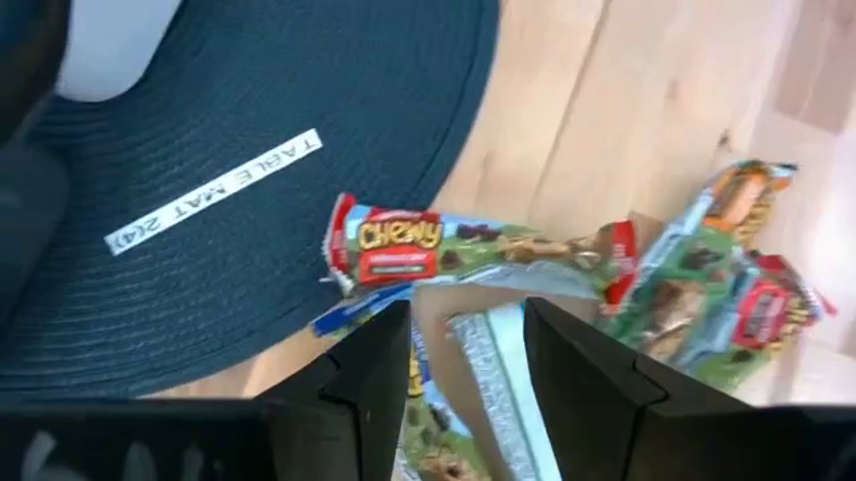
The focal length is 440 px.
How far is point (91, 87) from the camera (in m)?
0.169
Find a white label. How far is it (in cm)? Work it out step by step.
Pixel: (214, 191)
Edge pixels: (109, 246), (318, 136)
Span in pixels = √((318 − 109)² + (246 − 136)²) = 236 px
Physical span ≈ 9.8 cm
Distance = focal length × physical span ÷ span in pixels = 440 × 9.8 ÷ 236 = 18.3 cm
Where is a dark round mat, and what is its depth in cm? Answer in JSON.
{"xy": [201, 267], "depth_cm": 18.1}
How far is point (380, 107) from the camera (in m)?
0.193
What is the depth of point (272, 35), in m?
0.192
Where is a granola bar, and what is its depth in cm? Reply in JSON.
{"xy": [467, 251], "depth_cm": 16.5}
